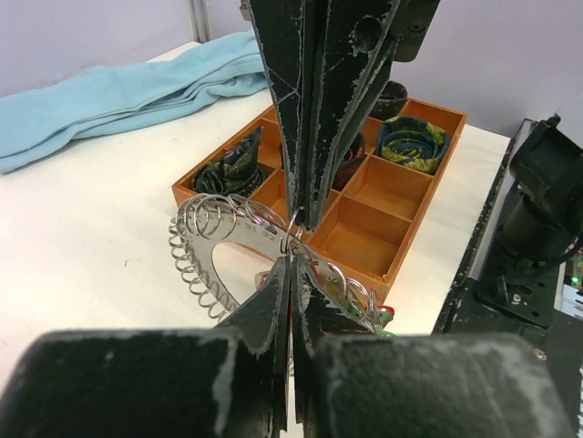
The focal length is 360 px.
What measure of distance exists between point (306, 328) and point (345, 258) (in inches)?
12.35

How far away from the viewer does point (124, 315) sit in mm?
344

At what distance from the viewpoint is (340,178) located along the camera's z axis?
1.331ft

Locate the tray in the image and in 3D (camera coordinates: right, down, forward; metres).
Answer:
(428, 173), at (0.160, -0.054, 0.431)

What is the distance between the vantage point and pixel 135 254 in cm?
39.5

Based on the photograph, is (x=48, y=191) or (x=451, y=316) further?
(x=48, y=191)

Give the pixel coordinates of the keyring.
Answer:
(211,219)

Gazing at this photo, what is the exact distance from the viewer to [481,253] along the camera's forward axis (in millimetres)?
399

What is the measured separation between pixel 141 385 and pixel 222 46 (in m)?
0.703

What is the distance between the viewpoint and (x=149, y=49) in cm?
76.4

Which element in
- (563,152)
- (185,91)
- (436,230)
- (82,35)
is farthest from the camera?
(82,35)

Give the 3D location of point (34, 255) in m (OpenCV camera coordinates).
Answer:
(-0.293, 0.041, 0.392)

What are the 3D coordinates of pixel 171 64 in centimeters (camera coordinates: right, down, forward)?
(-21.9, -26.8, 61.5)

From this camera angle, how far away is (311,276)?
4.77 inches

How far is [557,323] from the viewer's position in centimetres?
33.8

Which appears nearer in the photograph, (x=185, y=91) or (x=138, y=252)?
(x=138, y=252)

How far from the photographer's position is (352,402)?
1.20 inches

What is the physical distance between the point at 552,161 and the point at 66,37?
75.3 cm

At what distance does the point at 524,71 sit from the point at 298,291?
0.631m
